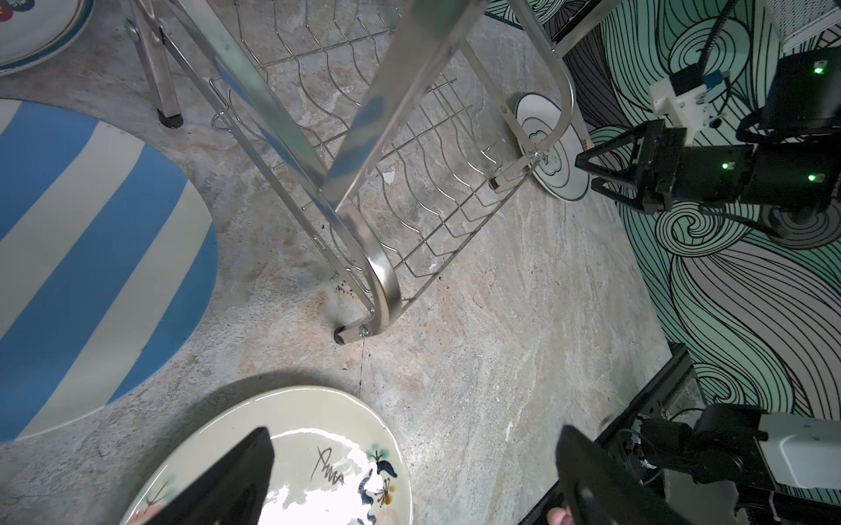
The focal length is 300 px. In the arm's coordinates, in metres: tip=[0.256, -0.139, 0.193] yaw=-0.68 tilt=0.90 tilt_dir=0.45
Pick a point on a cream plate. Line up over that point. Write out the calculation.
Cream plate: pixel (340, 476)
Going straight down, the gripper lands at: (309, 403)
Offset right in the image ≈ 0.033 m
Offset up in the image ≈ -0.055 m
Image right, in the arm's axes = (cos(yaw), sin(yaw)) = (cos(-0.68), sin(-0.68)) = (0.778, -0.629)
Image up, in the arm's axes = (-sin(yaw), cos(yaw)) = (0.629, 0.778)
Move = offset right × image right + offset up × image up = 0.033 × (0.778, -0.629) + (-0.055) × (0.629, 0.778) = (-0.009, -0.064) m
Target = tip + move = (0.256, -0.139) + (-0.009, -0.064) = (0.247, -0.203) m
Length of the move = √((-0.009)² + (-0.064)²) = 0.065 m
Lined up to begin with (within 0.02 m)? 0.065 ≥ 0.02, so no
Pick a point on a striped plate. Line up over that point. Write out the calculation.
Striped plate: pixel (109, 254)
Going straight down, the gripper lands at: (309, 403)
Offset right in the image ≈ -0.144 m
Offset up in the image ≈ 0.095 m
Image right, in the arm's axes = (cos(yaw), sin(yaw)) = (cos(-0.68), sin(-0.68)) = (0.778, -0.629)
Image up, in the arm's axes = (-sin(yaw), cos(yaw)) = (0.629, 0.778)
Move = offset right × image right + offset up × image up = -0.144 × (0.778, -0.629) + 0.095 × (0.629, 0.778) = (-0.052, 0.164) m
Target = tip + move = (0.256, -0.139) + (-0.052, 0.164) = (0.204, 0.025) m
Length of the move = √((-0.052)² + 0.164²) = 0.172 m
Lined up to begin with (within 0.02 m)? 0.172 ≥ 0.02, so no
